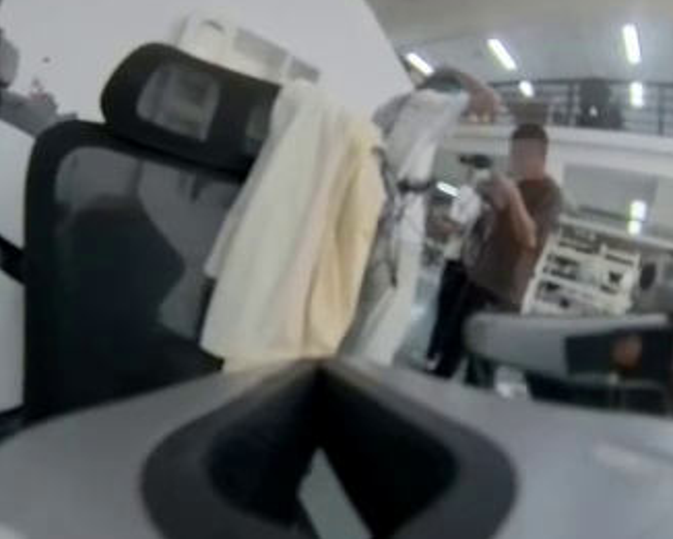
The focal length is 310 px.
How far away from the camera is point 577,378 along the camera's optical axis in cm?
12.3

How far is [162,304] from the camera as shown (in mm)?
416

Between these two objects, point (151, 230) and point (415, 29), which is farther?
point (415, 29)

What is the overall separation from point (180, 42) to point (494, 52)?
5.50 metres

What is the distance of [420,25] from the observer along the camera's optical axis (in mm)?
4612

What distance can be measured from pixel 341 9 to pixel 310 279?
8.352 ft

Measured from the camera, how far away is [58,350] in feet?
1.13

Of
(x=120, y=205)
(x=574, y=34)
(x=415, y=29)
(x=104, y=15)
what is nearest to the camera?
(x=120, y=205)

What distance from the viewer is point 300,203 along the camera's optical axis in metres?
0.39

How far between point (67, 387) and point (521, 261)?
4.782ft

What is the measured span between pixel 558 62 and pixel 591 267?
11.120ft

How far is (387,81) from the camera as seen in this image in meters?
2.46

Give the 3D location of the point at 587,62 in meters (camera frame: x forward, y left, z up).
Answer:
(3.596, -4.184, 3.085)

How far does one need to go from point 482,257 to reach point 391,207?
1.682 ft

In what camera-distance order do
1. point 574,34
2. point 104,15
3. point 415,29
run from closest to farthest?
1. point 104,15
2. point 574,34
3. point 415,29

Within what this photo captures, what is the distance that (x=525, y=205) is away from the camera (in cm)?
118.9

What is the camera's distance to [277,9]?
1.64 metres

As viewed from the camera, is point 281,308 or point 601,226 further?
point 601,226

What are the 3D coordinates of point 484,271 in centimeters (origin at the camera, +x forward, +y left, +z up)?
(134.1, -65.5, -2.4)

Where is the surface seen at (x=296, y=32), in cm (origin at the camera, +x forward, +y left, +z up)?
(177.9, 26.8, 166.8)

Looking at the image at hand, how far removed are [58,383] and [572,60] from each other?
652.8 centimetres

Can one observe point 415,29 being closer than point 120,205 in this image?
No

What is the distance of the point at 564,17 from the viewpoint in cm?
332.5
